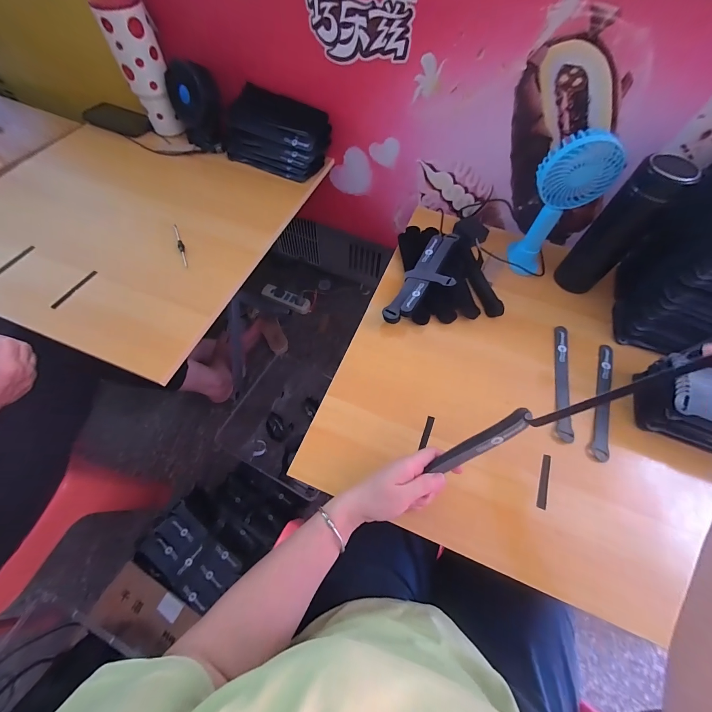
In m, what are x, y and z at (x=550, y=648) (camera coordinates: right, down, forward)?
(0.244, 0.368, 0.390)

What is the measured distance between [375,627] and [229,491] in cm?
58.3

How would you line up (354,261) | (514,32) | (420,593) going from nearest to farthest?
(420,593) < (514,32) < (354,261)

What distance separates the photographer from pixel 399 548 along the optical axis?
1.415ft

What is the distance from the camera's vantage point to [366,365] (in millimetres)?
495

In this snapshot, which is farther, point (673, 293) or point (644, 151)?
point (644, 151)

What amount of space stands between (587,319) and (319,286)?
86.7cm

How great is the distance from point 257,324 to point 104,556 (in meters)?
0.751

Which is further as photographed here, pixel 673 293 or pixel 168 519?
pixel 168 519

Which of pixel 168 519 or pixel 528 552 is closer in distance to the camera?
pixel 528 552

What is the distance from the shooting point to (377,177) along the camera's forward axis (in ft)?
2.342

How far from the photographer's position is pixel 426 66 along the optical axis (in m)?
0.537

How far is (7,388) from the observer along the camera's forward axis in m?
0.419

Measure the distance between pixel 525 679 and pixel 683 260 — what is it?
592 millimetres

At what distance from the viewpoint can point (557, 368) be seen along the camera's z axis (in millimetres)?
489

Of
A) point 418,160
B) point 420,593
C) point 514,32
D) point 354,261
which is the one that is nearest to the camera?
point 420,593

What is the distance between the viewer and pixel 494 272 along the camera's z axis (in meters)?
0.582

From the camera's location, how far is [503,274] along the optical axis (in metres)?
0.583

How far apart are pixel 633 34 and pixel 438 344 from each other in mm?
488

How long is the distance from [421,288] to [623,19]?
1.414 feet

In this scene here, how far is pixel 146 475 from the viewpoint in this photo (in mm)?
859

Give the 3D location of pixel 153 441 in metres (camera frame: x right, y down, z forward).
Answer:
(-0.648, 0.273, 0.994)

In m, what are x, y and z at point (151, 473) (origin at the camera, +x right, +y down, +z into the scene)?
(-0.578, 0.331, 0.874)
